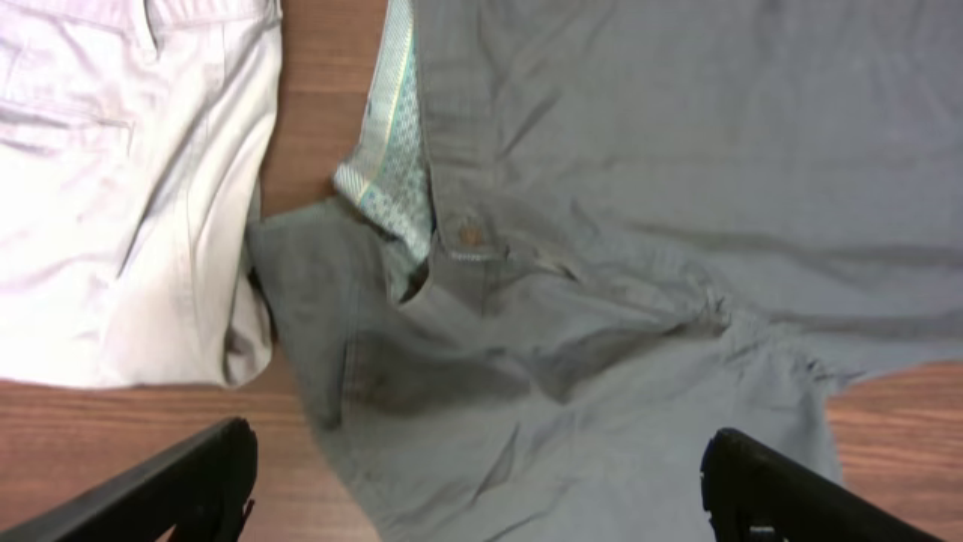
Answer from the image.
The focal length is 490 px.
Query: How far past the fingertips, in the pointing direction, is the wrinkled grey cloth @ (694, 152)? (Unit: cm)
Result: 28.7 centimeters along the approach axis.
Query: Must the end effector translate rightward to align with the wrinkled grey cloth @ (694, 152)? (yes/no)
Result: yes
